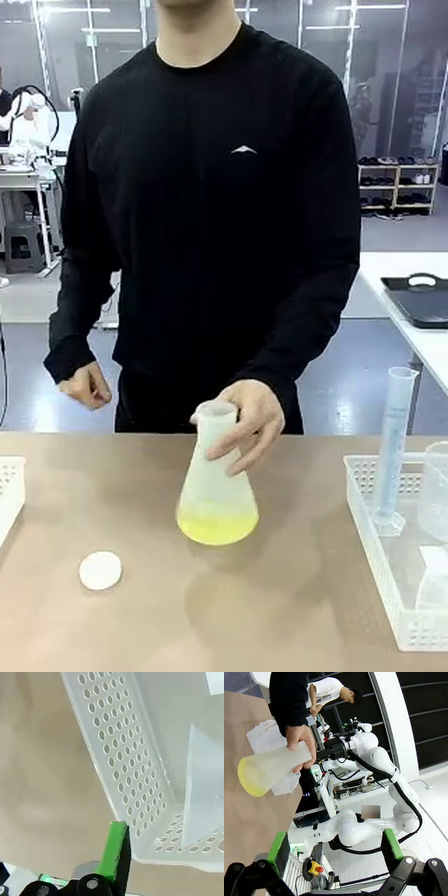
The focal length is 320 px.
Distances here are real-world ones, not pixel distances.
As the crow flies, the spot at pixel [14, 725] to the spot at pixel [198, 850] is 11.9 in.
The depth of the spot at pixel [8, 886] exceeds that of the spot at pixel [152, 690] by 22.8 in.
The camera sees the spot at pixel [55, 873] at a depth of 22.0 in.
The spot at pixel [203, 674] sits 9.9 in from the camera.
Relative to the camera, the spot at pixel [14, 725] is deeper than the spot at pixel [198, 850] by 6.6 in.
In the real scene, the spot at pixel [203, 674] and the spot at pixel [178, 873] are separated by 9.6 in, point to point.
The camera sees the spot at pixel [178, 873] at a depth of 15.0 in.
